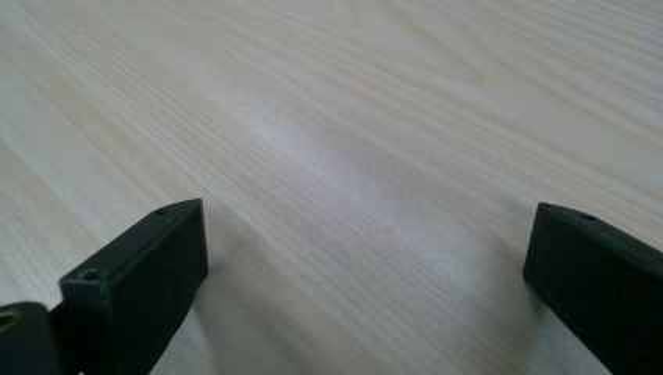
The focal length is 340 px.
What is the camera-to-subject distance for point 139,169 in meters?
0.116

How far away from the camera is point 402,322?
9.4cm

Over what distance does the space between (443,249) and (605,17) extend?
0.455 ft

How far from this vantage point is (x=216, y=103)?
12.9 cm

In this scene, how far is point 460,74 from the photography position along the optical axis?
0.446 ft

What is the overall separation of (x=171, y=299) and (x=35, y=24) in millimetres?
162

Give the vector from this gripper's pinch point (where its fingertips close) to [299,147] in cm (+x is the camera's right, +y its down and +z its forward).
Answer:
(-2.0, -2.1, 0.8)

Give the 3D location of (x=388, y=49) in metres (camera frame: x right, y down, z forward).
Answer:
(0.024, -0.058, 0.142)

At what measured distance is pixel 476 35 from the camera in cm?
14.6

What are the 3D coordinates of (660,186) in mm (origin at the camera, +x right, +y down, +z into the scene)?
(110, 0, 113)

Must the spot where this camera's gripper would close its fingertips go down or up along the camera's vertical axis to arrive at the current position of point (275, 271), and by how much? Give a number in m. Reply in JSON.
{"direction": "down", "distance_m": 0.018}

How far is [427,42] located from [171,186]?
0.383 feet

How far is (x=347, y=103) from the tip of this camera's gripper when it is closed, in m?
0.042

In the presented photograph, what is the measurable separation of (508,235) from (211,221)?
9.3cm

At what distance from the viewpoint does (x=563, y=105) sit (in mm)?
129

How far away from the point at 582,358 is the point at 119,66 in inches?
7.37

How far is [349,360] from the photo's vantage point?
89 mm

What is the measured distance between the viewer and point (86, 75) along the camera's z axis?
0.446 feet

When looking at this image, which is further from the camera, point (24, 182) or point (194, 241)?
point (24, 182)

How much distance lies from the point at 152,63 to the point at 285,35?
56mm

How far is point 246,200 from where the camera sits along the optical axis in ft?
0.363

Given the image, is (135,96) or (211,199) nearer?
(211,199)

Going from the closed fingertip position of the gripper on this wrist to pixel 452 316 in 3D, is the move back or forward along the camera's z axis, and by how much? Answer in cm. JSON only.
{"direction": "back", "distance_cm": 1.8}

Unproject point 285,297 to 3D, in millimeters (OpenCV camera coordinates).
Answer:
(-13, 31, 97)

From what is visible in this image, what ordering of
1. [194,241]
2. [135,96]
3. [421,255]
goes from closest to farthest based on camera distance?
[194,241] < [421,255] < [135,96]

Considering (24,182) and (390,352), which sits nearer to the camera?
(390,352)

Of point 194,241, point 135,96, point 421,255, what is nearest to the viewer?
point 194,241
